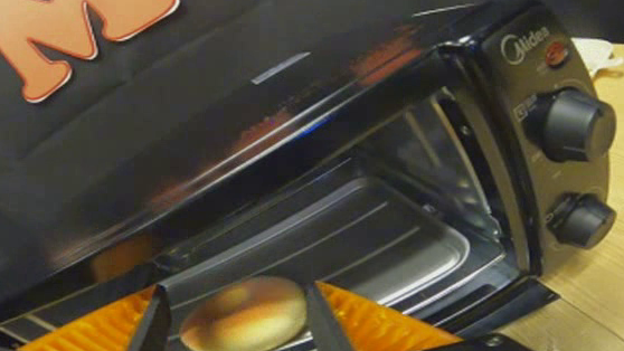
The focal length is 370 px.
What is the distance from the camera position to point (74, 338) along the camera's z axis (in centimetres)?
8.7

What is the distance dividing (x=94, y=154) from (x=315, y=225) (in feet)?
1.761

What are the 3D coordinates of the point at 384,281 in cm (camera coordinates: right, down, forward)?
(4.1, 6.4, 18.7)

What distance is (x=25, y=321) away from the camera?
0.139m

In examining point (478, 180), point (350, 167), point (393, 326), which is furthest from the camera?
point (350, 167)

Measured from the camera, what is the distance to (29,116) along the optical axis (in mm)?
533

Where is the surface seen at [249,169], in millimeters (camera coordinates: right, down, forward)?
(-20, -2, 116)

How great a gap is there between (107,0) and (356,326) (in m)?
0.668

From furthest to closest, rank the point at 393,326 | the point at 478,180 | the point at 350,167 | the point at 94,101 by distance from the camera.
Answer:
the point at 94,101 → the point at 350,167 → the point at 478,180 → the point at 393,326

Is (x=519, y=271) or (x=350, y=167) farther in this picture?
(x=350, y=167)

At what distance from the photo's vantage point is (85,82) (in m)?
0.543

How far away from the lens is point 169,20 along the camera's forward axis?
1.788 feet

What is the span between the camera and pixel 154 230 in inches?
4.62

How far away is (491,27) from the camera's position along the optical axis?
11.2cm

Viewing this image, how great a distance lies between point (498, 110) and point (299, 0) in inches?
22.88

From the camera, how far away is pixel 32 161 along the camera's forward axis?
22.51 inches

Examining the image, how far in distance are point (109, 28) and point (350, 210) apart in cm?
55.7

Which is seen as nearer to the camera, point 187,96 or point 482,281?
point 482,281

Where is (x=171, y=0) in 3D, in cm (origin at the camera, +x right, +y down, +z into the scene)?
(-22.9, -35.1, 53.3)

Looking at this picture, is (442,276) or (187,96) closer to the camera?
(442,276)

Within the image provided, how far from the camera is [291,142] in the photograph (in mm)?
116

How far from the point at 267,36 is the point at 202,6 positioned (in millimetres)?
132

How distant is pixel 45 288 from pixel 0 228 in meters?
0.765
